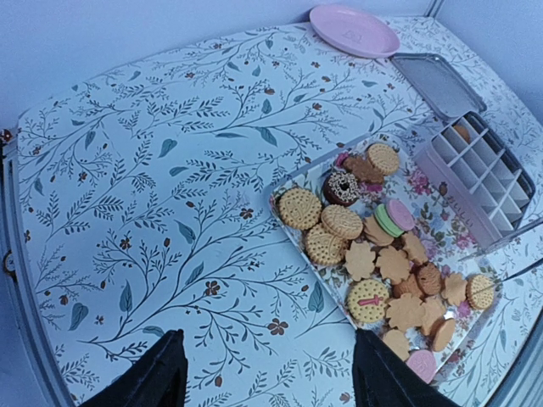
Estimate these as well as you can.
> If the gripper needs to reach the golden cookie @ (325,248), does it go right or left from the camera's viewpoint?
right
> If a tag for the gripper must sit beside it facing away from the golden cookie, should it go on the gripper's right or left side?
left
